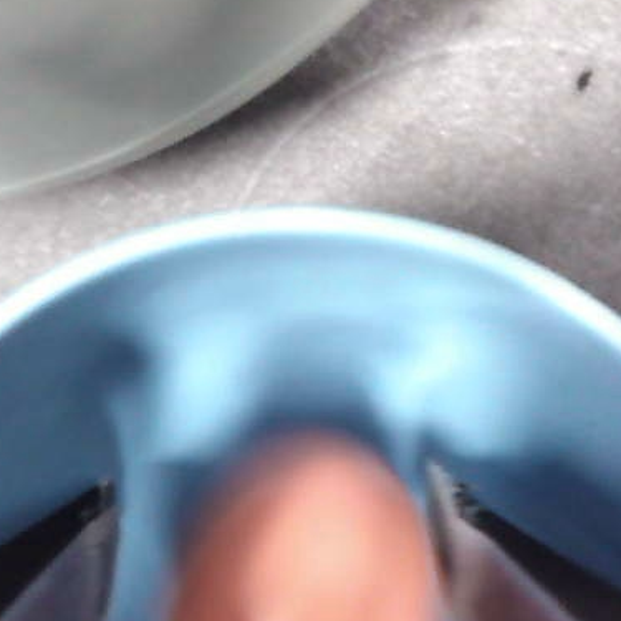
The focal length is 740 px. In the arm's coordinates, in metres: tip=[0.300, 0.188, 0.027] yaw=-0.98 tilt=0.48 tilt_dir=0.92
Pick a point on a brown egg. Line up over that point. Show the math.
Brown egg: at (308, 590)
Where the gripper would land: (279, 501)
Error right in the picture ~ 0.008 m
Error up in the picture ~ -0.010 m
Picture right, in the arm's axes = (cos(yaw), sin(yaw)) = (cos(-0.98), sin(-0.98)) = (0.557, -0.830)
Picture up, in the arm's axes = (-sin(yaw), cos(yaw)) = (0.830, 0.557)
Move = error right * picture right + error up * picture up = 0.008 * (0.557, -0.830) + (-0.010) * (0.830, 0.557) = (-0.004, -0.012) m
New position = tip + move = (0.300, 0.188) + (-0.004, -0.012) = (0.296, 0.176) m
Distance to move = sqrt((-0.004)**2 + (-0.012)**2) = 0.013 m
Lined up before the move (within 0.02 m)? 0.013 < 0.02, so yes
